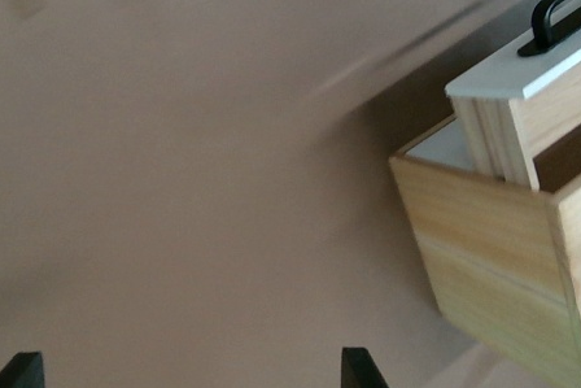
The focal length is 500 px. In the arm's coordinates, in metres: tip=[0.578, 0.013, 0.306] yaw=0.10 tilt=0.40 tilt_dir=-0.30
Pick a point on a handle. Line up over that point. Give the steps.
Handle: pixel (550, 34)
Where the gripper would land: (86, 161)
Error right in the picture ≈ 0.359 m
Error up in the picture ≈ 0.104 m
Picture right, in the arm's axes = (cos(yaw), sin(yaw)) = (cos(0.10), sin(0.10)) = (0.995, 0.100)
Picture up, in the arm's axes = (-sin(yaw), cos(yaw)) = (-0.100, 0.995)
Move = error right × picture right + error up × picture up = 0.359 × (0.995, 0.100) + 0.104 × (-0.100, 0.995) = (0.347, 0.139) m
Goal = tip + move = (0.578, 0.013) + (0.347, 0.139) = (0.925, 0.152) m
Length of the move = √(0.347² + 0.139²) = 0.374 m
Lined up before the move (within 0.02 m)? 0.374 ≥ 0.02, so no
